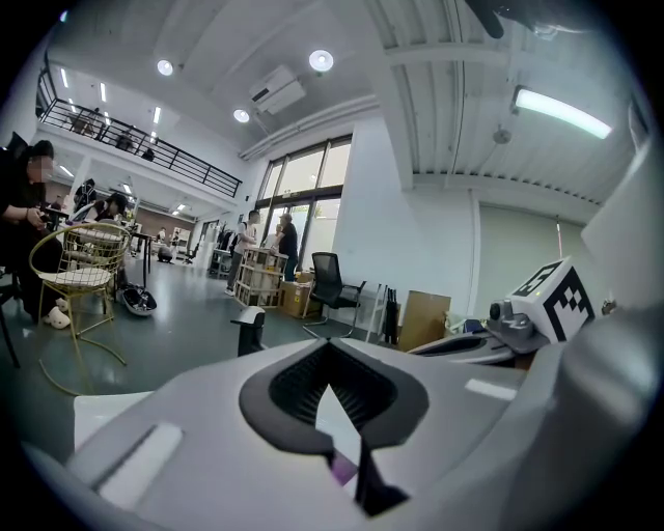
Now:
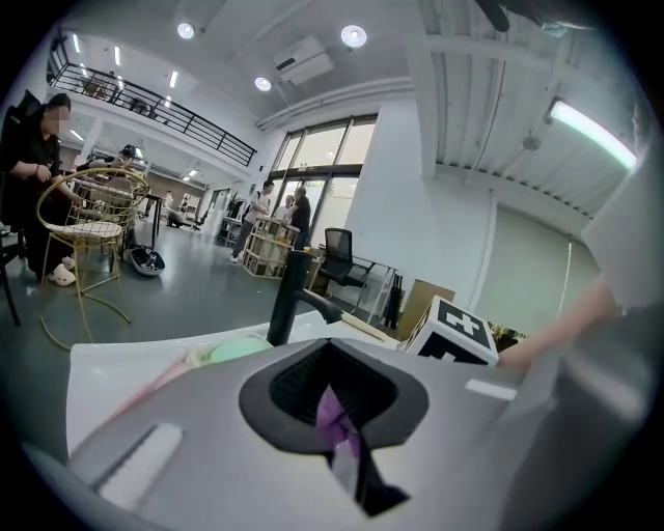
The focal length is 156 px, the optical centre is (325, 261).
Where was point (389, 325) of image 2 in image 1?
[389, 340]
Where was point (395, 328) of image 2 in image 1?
[396, 343]
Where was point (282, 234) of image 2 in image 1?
[271, 263]
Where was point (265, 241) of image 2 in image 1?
[254, 271]
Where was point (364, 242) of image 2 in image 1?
[353, 261]
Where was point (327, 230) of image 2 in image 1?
[314, 255]
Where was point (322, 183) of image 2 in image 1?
[306, 207]
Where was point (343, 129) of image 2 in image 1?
[322, 152]
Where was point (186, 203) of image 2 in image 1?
[177, 237]
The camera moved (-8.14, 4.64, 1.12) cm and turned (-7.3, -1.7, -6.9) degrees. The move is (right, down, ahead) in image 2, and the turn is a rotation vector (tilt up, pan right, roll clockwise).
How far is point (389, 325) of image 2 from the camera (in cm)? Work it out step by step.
In image 1: (389, 340)
Lens distortion: too large to triangulate
Depth by eye ~ 210.8 cm
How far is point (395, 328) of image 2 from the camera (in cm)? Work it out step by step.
In image 1: (396, 343)
Lens distortion: too large to triangulate
Depth by eye ~ 207.0 cm
